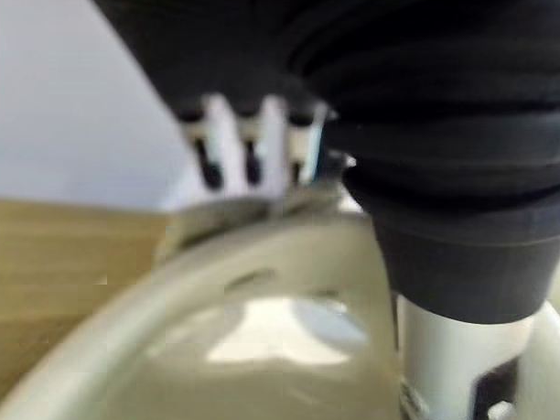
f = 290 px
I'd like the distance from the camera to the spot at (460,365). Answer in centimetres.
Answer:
about 8.4 centimetres
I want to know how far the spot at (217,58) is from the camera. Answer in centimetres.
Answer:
about 8.4 centimetres
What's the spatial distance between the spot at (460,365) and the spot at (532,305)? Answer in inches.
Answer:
about 1.1 inches
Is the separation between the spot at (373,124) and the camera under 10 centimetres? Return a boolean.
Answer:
true
